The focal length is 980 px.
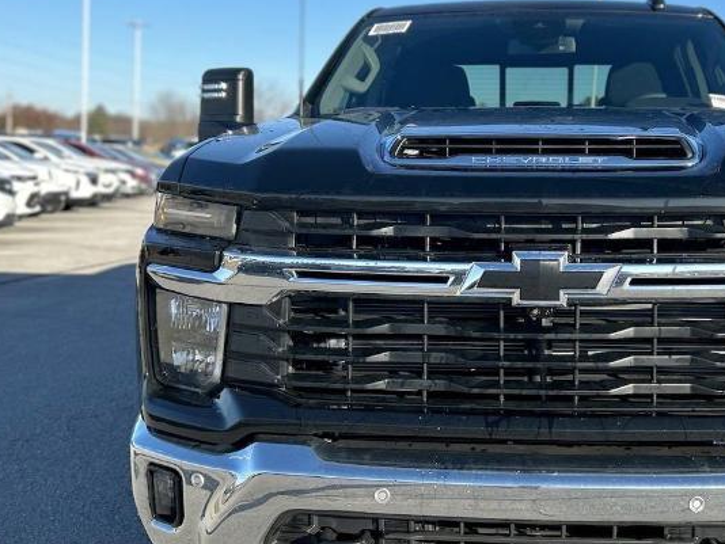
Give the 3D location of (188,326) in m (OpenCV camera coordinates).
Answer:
(-0.44, 0.14, 2.58)

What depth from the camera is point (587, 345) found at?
7.63 ft

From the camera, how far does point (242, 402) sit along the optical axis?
248 cm

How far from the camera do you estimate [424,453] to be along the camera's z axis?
7.65 ft

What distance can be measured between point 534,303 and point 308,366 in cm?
59

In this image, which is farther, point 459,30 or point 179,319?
point 459,30

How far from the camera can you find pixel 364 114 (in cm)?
341

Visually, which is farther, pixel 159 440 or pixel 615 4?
pixel 615 4

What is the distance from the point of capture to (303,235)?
2.44 m

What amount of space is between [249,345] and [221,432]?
221mm

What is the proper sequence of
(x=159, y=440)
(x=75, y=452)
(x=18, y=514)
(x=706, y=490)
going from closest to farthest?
(x=706, y=490) → (x=159, y=440) → (x=18, y=514) → (x=75, y=452)

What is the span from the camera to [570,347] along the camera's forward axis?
2332 millimetres

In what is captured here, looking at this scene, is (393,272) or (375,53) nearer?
(393,272)

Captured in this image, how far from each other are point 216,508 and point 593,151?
131 cm

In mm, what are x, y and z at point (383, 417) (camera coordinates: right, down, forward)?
(53, 350, 2384)

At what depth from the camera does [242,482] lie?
237cm

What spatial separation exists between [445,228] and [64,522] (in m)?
2.23

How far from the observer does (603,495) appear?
2.19 metres

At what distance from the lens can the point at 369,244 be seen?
2398 millimetres

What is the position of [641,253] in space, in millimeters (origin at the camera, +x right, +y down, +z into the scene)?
(667, -46, 2290)

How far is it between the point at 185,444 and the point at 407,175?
865 millimetres

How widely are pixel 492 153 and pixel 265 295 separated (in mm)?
686

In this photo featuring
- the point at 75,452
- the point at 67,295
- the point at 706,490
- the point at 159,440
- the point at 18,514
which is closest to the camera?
the point at 706,490
